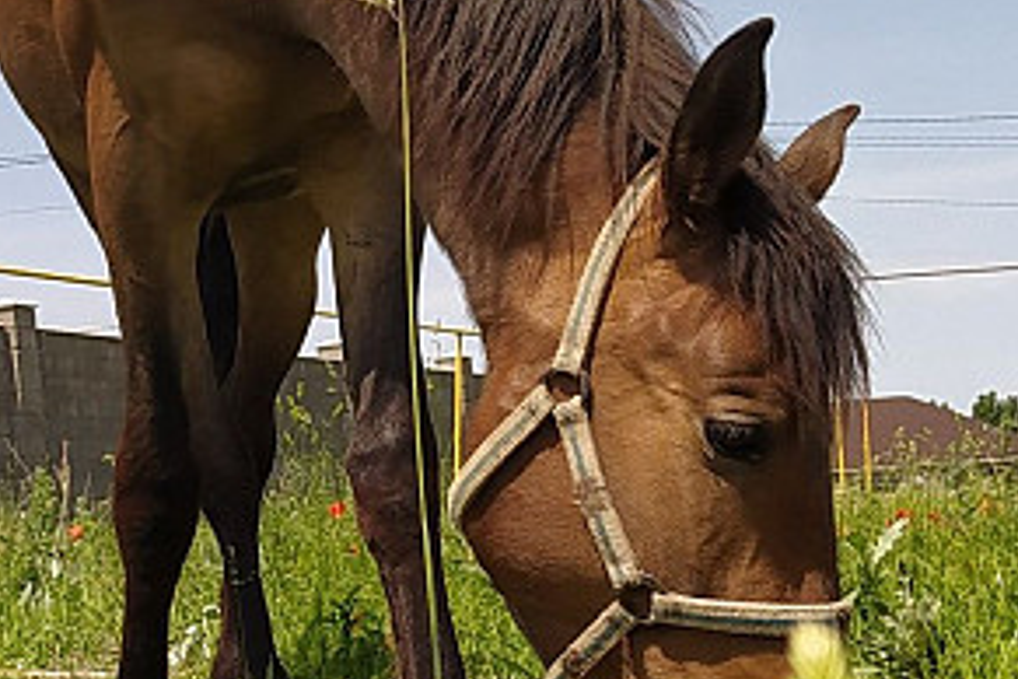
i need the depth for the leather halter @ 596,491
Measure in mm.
1690 millimetres
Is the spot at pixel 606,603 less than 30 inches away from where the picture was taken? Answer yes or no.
No
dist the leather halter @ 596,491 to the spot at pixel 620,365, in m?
0.098 metres
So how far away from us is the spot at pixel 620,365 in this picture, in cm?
170.2 centimetres
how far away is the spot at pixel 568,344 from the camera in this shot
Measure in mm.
1724 millimetres
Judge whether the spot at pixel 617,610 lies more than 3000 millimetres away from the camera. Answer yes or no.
No
